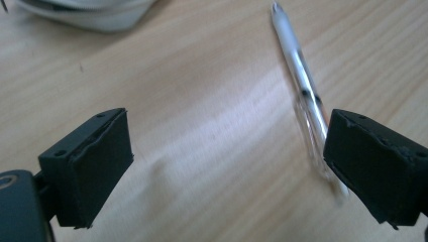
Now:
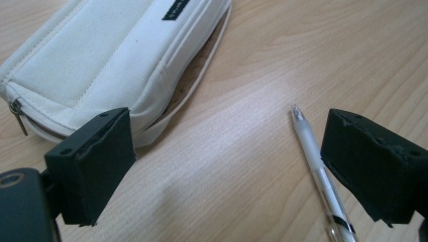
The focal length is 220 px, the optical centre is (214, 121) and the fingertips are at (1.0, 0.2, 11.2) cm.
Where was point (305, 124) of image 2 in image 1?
[282, 15]
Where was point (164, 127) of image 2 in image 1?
[140, 12]
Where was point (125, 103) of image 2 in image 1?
out of view
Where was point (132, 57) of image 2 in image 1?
out of view
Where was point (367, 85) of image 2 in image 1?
out of view
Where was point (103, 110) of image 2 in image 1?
out of view
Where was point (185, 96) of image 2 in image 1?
out of view
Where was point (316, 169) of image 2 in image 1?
[290, 53]
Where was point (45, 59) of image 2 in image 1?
out of view
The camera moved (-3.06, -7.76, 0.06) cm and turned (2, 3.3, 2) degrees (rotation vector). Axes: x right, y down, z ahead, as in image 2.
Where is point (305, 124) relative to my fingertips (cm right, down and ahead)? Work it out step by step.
In image 1: (282, 15)
Lens distortion: small
Without the rotation = (282, 15) rotated by (-2, -3.3, -2) degrees = (264, 24)
Disparity in y = 24 - 124 = -100 px
Pixels from centre = 24 - 121 = -97 px
Depth = (focal length * move down - pixels from centre * move ahead) / disparity = (220 * (-7.76) - (-97) * 0.06) / (-100) = (-1707.2 - (-5.82)) / (-100) = -1701.38 / (-100) = 17.0 cm
Right of the camera = (x - centre x) * depth / focal length = (305 - 214) * 17.0 / 220 = 7.0 cm
Down from the camera = (y - centre y) * depth / focal length = (124 - 121) * 17.0 / 220 = 0.2 cm
Offset = (right, down, depth) - fingertips = (7.0, 0.2, 17.0) - (1.0, 0.2, 11.2) = (6.0, 0.0, 5.8) cm
Is that point where the fingertips would close? no
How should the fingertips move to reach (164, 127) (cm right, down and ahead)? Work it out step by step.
In image 1: (140, 12)
Lens distortion: small
Without the rotation = (140, 12) rotated by (-2, -3.3, -2) degrees = (123, 22)
Disparity in y = 22 - 127 = -105 px
Pixels from centre = 22 - 121 = -99 px
Depth = (focal length * move down - pixels from centre * move ahead) / disparity = (220 * (-7.76) - (-99) * 0.06) / (-105) = (-1707.2 - (-5.94)) / (-105) = -1701.26 / (-105) = 16.2 cm
Right of the camera = (x - centre x) * depth / focal length = (164 - 214) * 16.2 / 220 = -3.7 cm
Down from the camera = (y - centre y) * depth / focal length = (127 - 121) * 16.2 / 220 = 0.4 cm
Offset = (right, down, depth) - fingertips = (-3.7, 0.4, 16.2) - (1.0, 0.2, 11.2) = (-4.7, 0.2, 5.0) cm
Is that point where the fingertips would close? no
